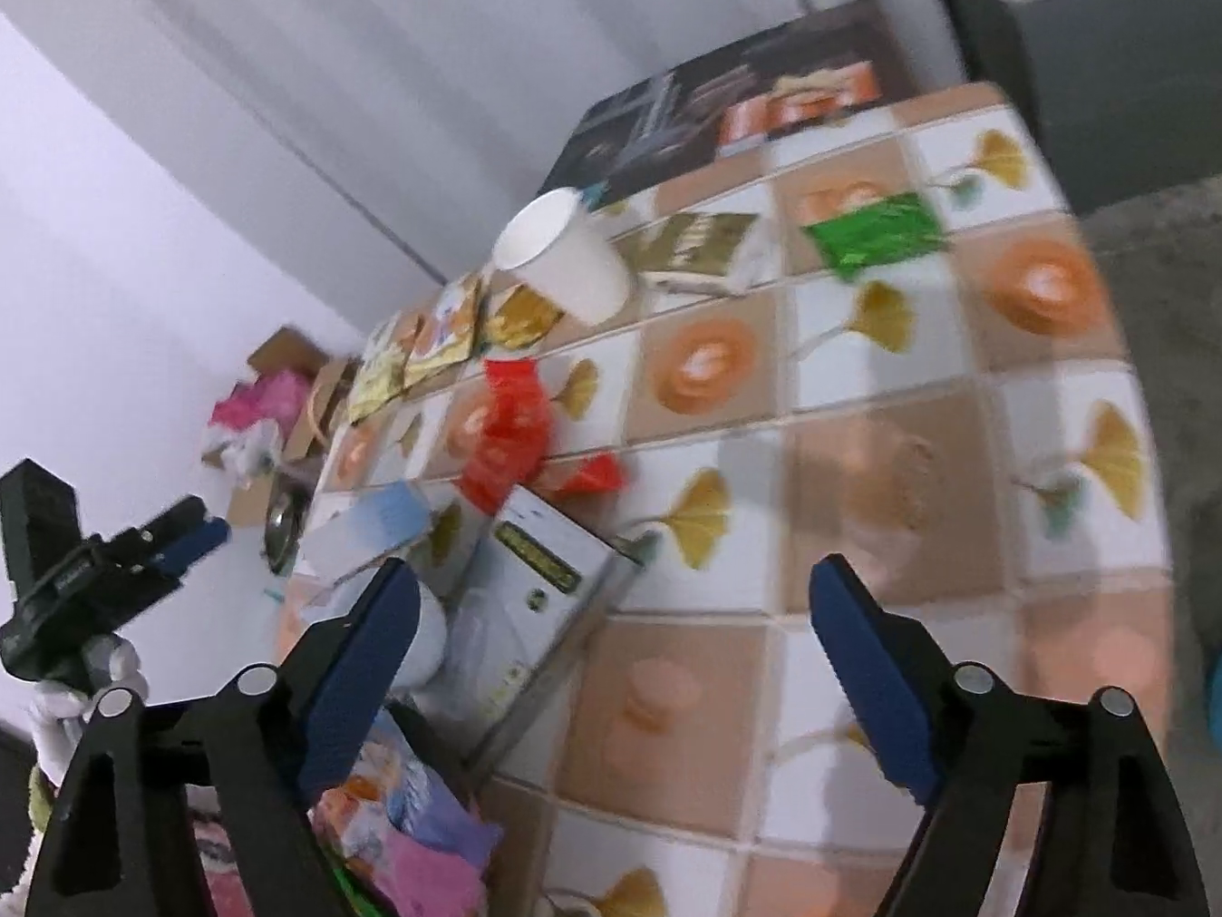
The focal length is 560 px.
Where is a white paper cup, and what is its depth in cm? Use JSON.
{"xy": [548, 243], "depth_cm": 33.4}
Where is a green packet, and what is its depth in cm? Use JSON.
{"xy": [886, 231], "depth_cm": 27.3}
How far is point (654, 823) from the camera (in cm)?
18.8
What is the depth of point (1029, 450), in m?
0.180
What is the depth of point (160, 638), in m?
0.993
